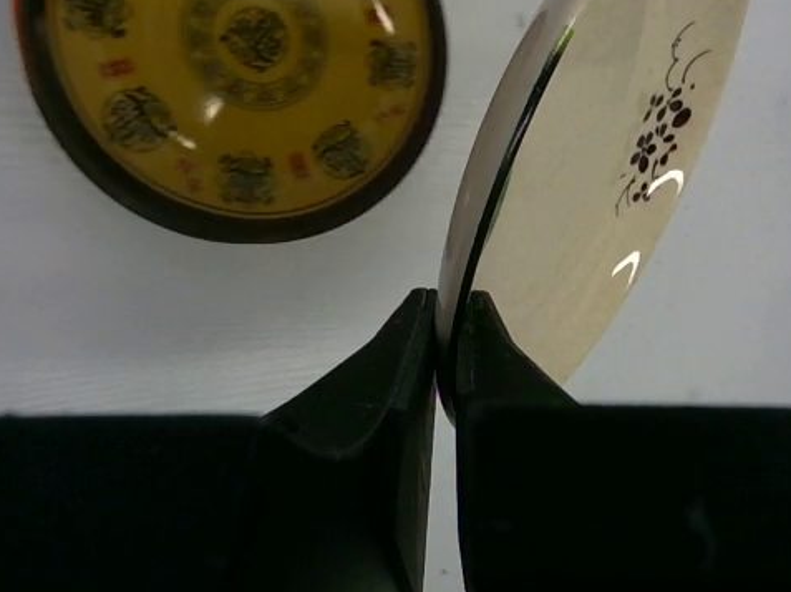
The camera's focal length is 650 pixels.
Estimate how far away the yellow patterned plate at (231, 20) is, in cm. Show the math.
True span ~ 14.9 cm
Edge pixels: (20, 33), (443, 33)
Span in pixels = 443 - 20 = 423 px
Depth = focal length * true span / span in pixels = 650 * 14.9 / 423 = 22.9 cm
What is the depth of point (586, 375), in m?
0.37
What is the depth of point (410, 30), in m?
0.27
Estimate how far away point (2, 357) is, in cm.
23.8
